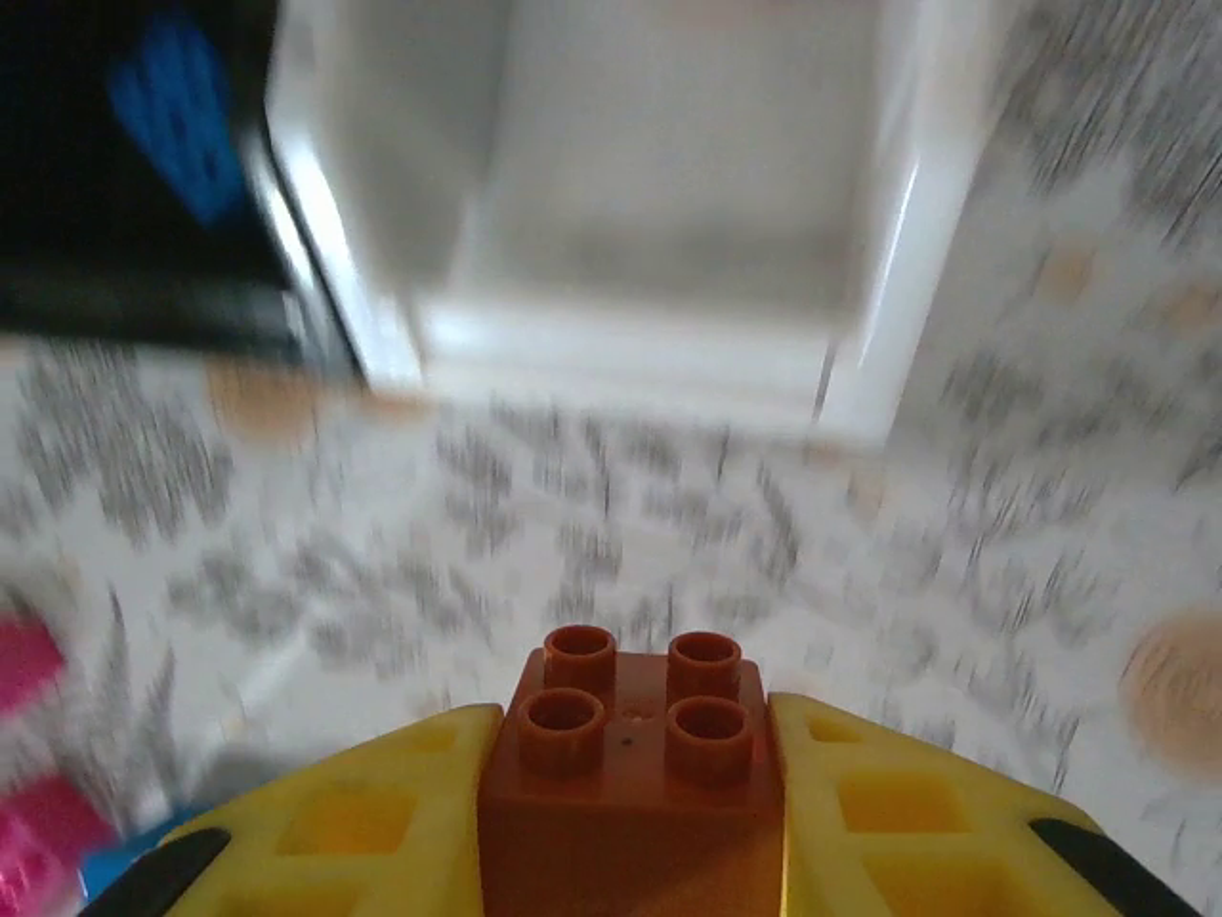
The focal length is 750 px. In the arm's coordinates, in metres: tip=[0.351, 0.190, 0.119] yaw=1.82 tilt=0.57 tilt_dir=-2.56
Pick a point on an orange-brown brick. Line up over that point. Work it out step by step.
Orange-brown brick: pixel (634, 797)
Spot straight below the gripper: (626, 742)
Gap right in the picture ~ 0.004 m
Gap up in the picture ~ 0.000 m
Picture right, in the arm's axes = (cos(yaw), sin(yaw)) = (cos(1.82), sin(1.82)) = (-0.247, 0.969)
Picture up, in the arm's axes = (-sin(yaw), cos(yaw)) = (-0.969, -0.247)
Move = gap right * picture right + gap up * picture up = 0.004 * (-0.247, 0.969) + 0.000 * (-0.969, -0.247) = (-0.001, 0.004) m
Target = tip + move = (0.351, 0.190) + (-0.001, 0.004) = (0.350, 0.194) m
Distance to move = sqrt((-0.001)**2 + 0.004**2) = 0.004 m
Lined up before moving (within 0.02 m)? 0.004 < 0.02, so yes
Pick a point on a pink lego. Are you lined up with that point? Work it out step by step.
Pink lego: pixel (52, 826)
Spot straight below the gripper: (626, 742)
Gap right in the picture ~ -0.190 m
Gap up in the picture ~ -0.057 m
Picture right, in the arm's axes = (cos(yaw), sin(yaw)) = (cos(1.82), sin(1.82)) = (-0.247, 0.969)
Picture up, in the arm's axes = (-sin(yaw), cos(yaw)) = (-0.969, -0.247)
Move = gap right * picture right + gap up * picture up = -0.190 * (-0.247, 0.969) + (-0.057) * (-0.969, -0.247) = (0.102, -0.170) m
Target = tip + move = (0.351, 0.190) + (0.102, -0.170) = (0.453, 0.020) m
Distance to move = sqrt(0.102**2 + (-0.170)**2) = 0.198 m
Lined up (within 0.02 m)? 0.198 >= 0.02, so no
